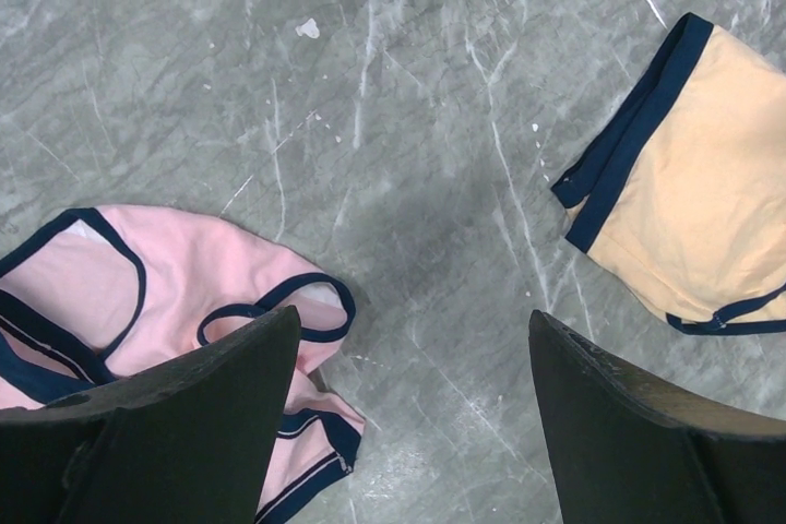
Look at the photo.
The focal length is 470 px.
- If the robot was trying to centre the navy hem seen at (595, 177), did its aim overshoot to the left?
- yes
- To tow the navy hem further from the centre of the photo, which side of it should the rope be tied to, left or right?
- right
